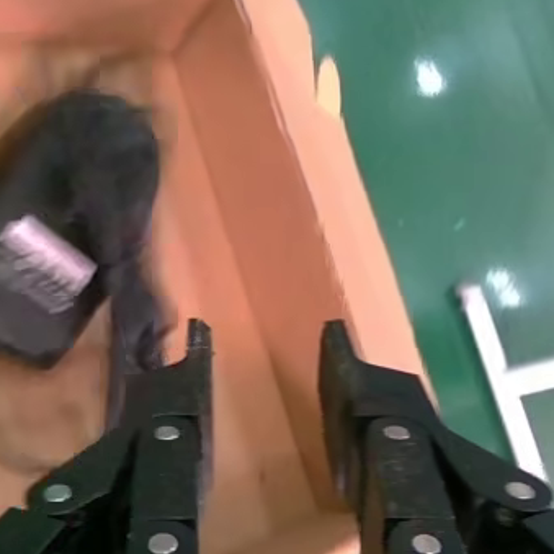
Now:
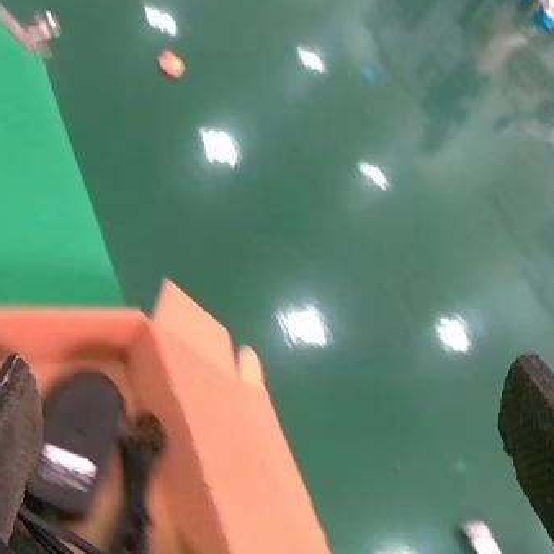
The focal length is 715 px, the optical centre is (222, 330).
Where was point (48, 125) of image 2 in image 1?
out of view
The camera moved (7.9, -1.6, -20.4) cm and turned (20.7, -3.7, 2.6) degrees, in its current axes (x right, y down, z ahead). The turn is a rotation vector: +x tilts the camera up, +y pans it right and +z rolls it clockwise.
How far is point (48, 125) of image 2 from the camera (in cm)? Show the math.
Same point in image 1: out of view, so can't triangulate
Depth ~ 74.4 cm
